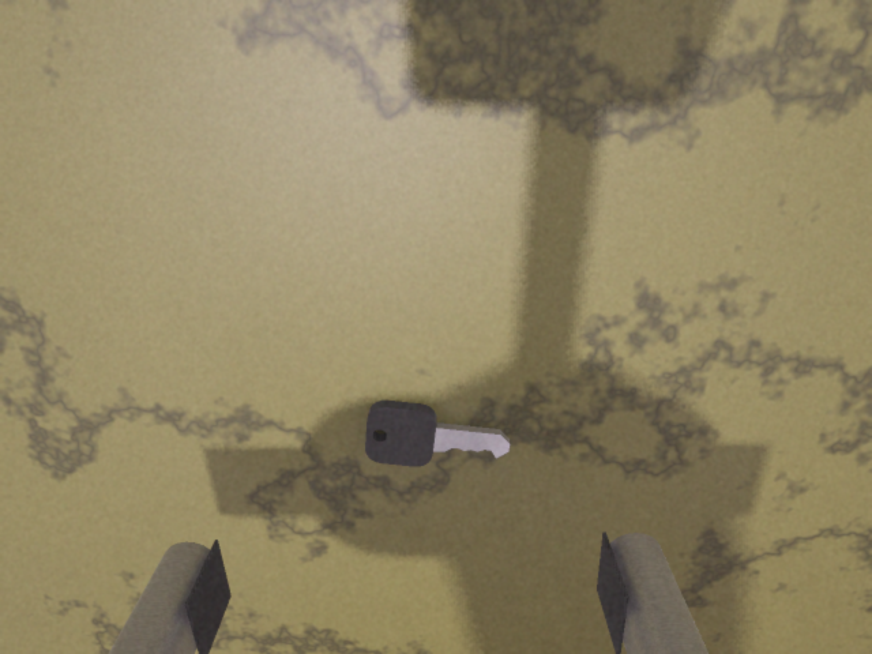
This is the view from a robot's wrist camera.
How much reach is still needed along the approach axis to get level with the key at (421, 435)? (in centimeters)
2.8 centimeters
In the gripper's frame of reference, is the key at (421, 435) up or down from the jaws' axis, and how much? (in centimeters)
Up 1.8 centimeters
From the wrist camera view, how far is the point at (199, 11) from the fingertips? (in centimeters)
12.9 centimeters
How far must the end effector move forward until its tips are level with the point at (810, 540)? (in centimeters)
3.0 centimeters
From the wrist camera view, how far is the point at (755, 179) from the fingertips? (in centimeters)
11.8 centimeters
